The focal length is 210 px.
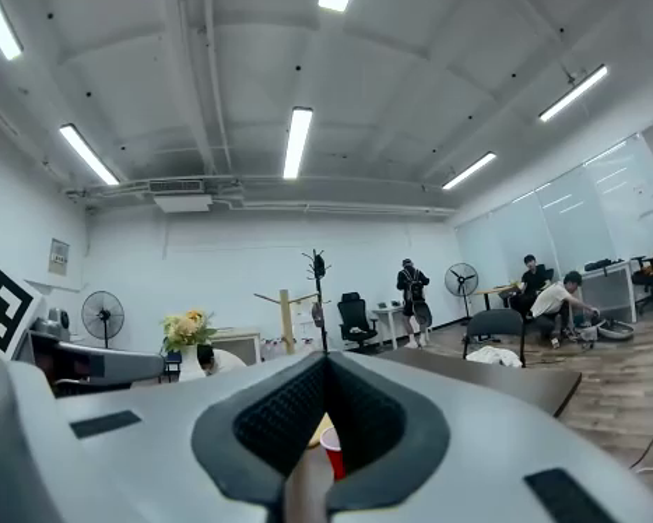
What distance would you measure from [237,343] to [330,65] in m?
4.186

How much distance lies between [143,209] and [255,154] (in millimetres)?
2362

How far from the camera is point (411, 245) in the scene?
4499mm

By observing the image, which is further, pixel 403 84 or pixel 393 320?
pixel 393 320

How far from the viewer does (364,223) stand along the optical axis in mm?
4333

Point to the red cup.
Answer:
[332,450]

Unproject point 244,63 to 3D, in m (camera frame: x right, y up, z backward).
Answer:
(-0.943, 2.191, -1.712)

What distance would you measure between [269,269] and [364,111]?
9.900 ft

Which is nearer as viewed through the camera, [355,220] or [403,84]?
[403,84]

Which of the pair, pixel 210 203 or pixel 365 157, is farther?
pixel 365 157

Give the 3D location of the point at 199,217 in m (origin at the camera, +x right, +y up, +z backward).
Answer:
(-2.326, 0.777, -3.476)

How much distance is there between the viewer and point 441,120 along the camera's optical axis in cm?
294.1

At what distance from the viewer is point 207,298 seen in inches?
127.19

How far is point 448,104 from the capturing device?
2.572 meters

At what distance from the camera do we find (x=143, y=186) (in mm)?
2638

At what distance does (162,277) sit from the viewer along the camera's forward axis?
308.4cm

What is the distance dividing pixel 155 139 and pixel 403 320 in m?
4.858

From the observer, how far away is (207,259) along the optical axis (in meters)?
3.372
